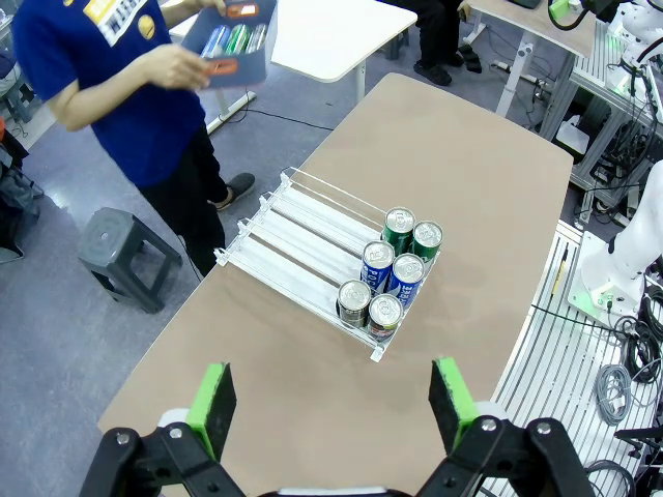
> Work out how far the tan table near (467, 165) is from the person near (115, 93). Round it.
Around 79 centimeters.
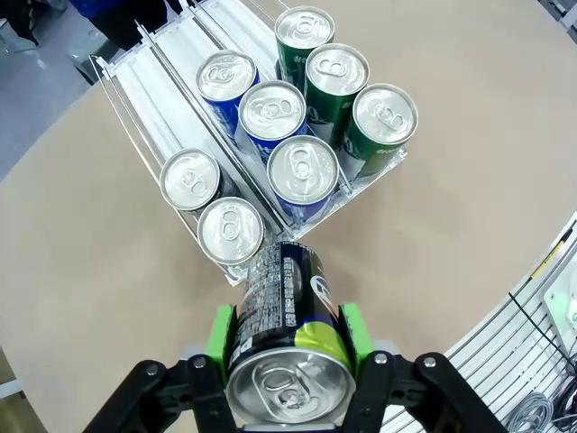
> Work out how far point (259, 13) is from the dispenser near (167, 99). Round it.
Around 19 centimeters.
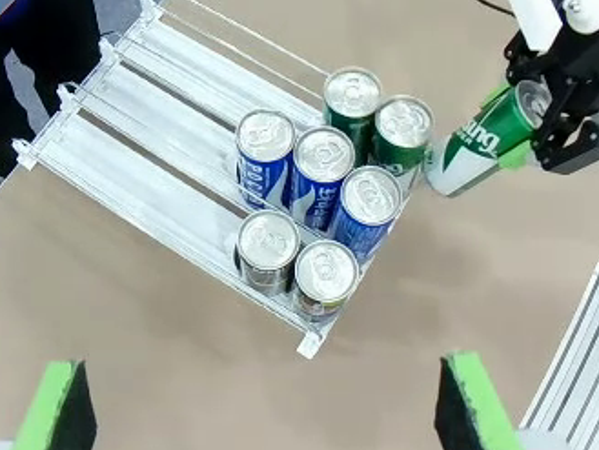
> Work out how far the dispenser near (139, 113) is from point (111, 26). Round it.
Around 123 centimeters.
